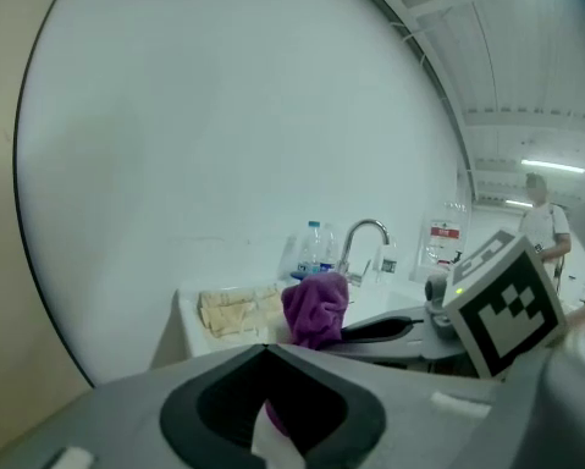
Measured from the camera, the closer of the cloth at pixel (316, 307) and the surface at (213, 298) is the cloth at pixel (316, 307).
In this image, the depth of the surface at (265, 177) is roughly 47.7 cm.
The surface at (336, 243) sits 67.3 cm from the camera.
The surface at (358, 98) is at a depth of 68.4 cm.
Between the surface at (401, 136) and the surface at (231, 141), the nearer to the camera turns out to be the surface at (231, 141).
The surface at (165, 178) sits 33.0 cm from the camera.
